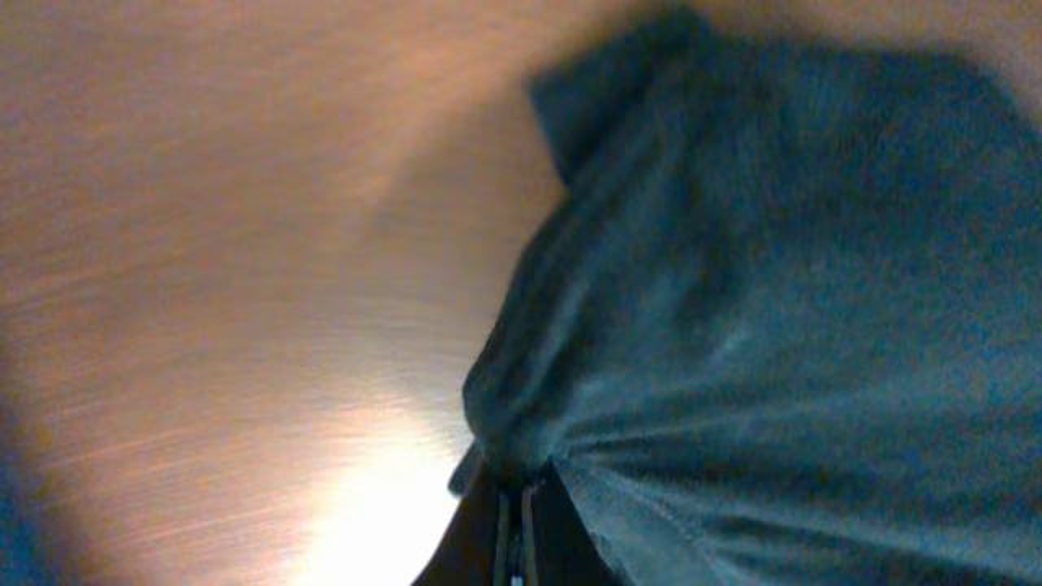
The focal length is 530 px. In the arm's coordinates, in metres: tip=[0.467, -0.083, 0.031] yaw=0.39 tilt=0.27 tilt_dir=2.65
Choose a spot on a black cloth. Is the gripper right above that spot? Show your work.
Black cloth: pixel (761, 357)
Spot straight below the gripper: (542, 407)
Gap right in the picture ~ 0.047 m
Gap up in the picture ~ 0.015 m
Picture right, in the arm's axes = (cos(yaw), sin(yaw)) = (cos(0.39), sin(0.39)) = (0.925, 0.380)
Picture up, in the arm's axes = (-sin(yaw), cos(yaw)) = (-0.380, 0.925)
Move = gap right * picture right + gap up * picture up = 0.047 * (0.925, 0.380) + 0.015 * (-0.380, 0.925) = (0.038, 0.032) m
Goal = tip + move = (0.467, -0.083) + (0.038, 0.032) = (0.505, -0.051) m
Length of the move = sqrt(0.038**2 + 0.032**2) = 0.050 m
Lined up (within 0.02 m)? 0.050 >= 0.02, so no
